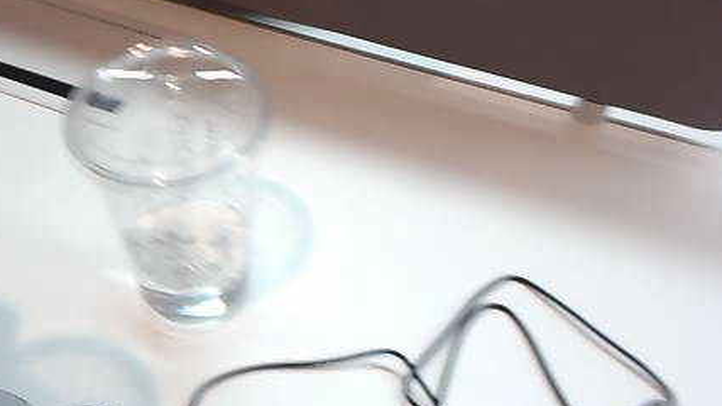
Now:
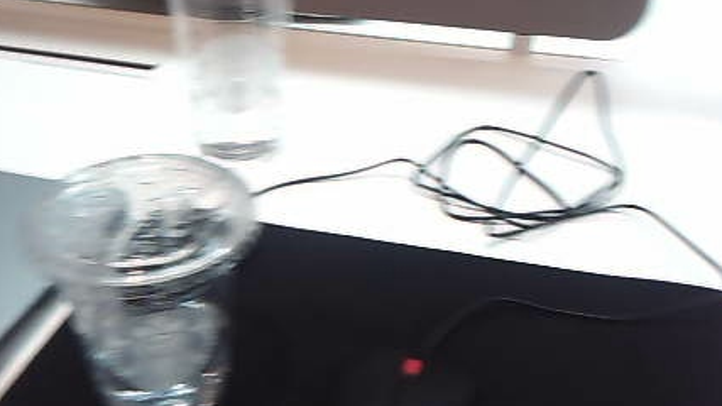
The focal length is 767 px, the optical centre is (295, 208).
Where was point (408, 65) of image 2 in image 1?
[438, 130]
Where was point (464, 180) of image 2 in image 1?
[474, 382]
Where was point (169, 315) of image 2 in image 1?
out of view
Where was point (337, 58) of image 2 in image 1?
[350, 107]
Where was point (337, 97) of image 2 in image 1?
[337, 190]
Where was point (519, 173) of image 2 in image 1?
[546, 384]
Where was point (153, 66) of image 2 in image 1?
[119, 103]
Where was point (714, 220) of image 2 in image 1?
out of view
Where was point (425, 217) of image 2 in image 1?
out of view
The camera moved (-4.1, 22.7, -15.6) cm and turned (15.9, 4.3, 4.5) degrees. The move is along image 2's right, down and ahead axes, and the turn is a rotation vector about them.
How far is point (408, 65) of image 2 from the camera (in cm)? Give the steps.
Same point in image 1: (438, 130)
Lens distortion: small
Without the rotation = (438, 130) rotated by (-15.9, -4.3, -4.5) degrees = (382, 335)
Parallax in y = 335 - 65 = 270 px
Pixels from centre = 335 - 208 = 127 px
Depth = (focal length · move down - pixels from centre · move ahead) / parallax = (767 · 22.7 - 127 · (-15.6)) / 270 = (17410.9 - (-1981.2)) / 270 = 19392.1 / 270 = 71.8 cm
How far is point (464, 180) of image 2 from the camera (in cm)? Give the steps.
Same point in image 1: (474, 382)
Lens distortion: small
Without the rotation = (474, 382) rotated by (-15.9, -4.3, -4.5) degrees = (453, 608)
Parallax in y = 608 - 180 = 428 px
Pixels from centre = 608 - 208 = 400 px
Depth = (focal length · move down - pixels from centre · move ahead) / parallax = (767 · 22.7 - 400 · (-15.6)) / 428 = (17410.9 - (-6240)) / 428 = 23650.9 / 428 = 55.3 cm
